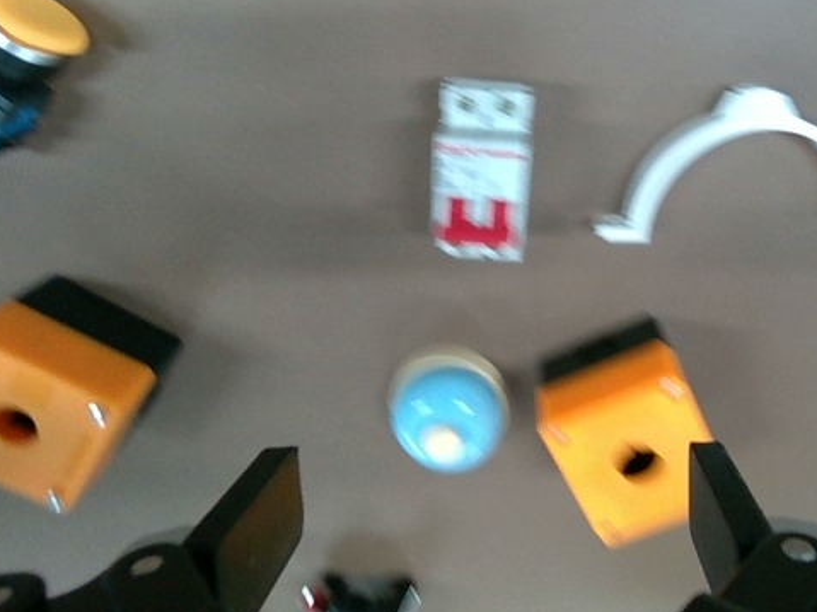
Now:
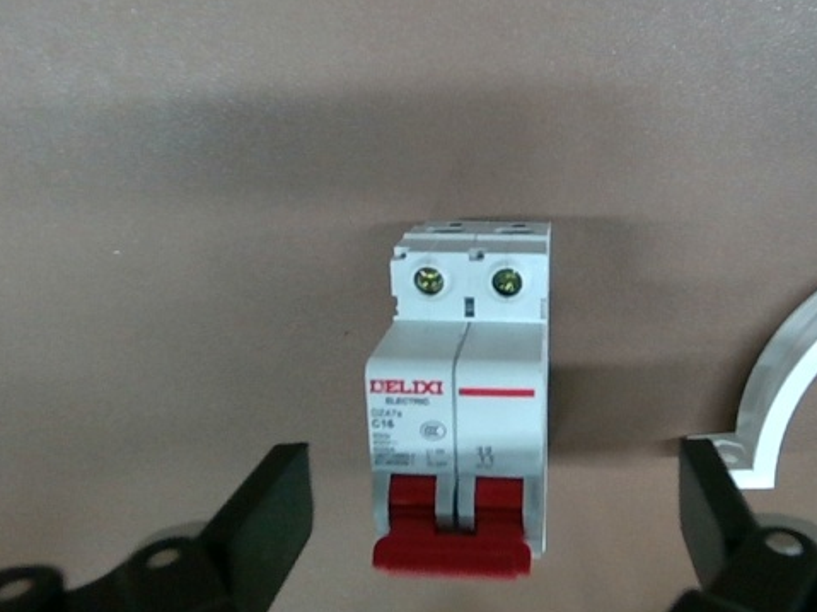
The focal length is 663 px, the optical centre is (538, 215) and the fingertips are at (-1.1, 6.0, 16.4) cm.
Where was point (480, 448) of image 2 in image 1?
[496, 186]
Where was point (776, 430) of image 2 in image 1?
[645, 205]
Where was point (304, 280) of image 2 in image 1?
[375, 111]
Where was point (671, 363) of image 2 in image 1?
[590, 172]
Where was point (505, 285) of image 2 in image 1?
[508, 109]
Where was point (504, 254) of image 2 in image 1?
[507, 93]
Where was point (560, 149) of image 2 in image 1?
[535, 40]
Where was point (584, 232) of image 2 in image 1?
[546, 91]
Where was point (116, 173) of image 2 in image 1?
[261, 40]
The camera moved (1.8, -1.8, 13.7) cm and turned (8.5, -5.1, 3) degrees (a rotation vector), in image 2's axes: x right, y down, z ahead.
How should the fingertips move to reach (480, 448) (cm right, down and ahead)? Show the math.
Match in image 1: (496, 186)
Lens distortion: small
Corrected for the turn = (496, 186) rotated by (-8.5, 5.1, -3) degrees = (556, 285)
Parallax in y = 285 − 448 = -163 px
Pixels from centre = 285 − 215 = 70 px
Depth = (focal length × move down − pixels from centre × move ahead) / parallax = (663 × (-1.8) − 70 × 13.7) / (-163) = (-1193.4 − 959) / (-163) = -2152.4 / (-163) = 13.2 cm
Right of the camera = (x − centre x) × depth / focal length = (480 − 538) × 13.2 / 663 = -1.2 cm
Down from the camera = (y − centre y) × depth / focal length = (448 − 215) × 13.2 / 663 = 4.6 cm
From the fingertips = (right, down, depth) − fingertips = (-1.2, 4.6, 13.2) − (-1.1, 6.0, 16.4) = (-0.1, -1.4, -3.2) cm
Would closing now pinch that exact spot? maybe
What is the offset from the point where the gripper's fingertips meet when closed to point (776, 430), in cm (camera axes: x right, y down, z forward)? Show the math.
Match in image 1: (645, 205)
Lens distortion: small
Corrected for the turn = (645, 205) rotated by (-8.5, 5.1, -3) degrees = (710, 297)
Parallax in y = 297 − 430 = -133 px
Pixels from centre = 297 − 215 = 82 px
Depth = (focal length × move down − pixels from centre × move ahead) / parallax = (663 × (-1.8) − 82 × 13.7) / (-133) = (-1193.4 − 1123.4) / (-133) = -2316.8 / (-133) = 17.4 cm
Right of the camera = (x − centre x) × depth / focal length = (776 − 538) × 17.4 / 663 = 6.2 cm
Down from the camera = (y − centre y) × depth / focal length = (430 − 215) × 17.4 / 663 = 5.6 cm
From the fingertips = (right, down, depth) − fingertips = (6.2, 5.6, 17.4) − (-1.1, 6.0, 16.4) = (7.3, -0.4, 1.0) cm
Would closing now pinch that exact spot? no
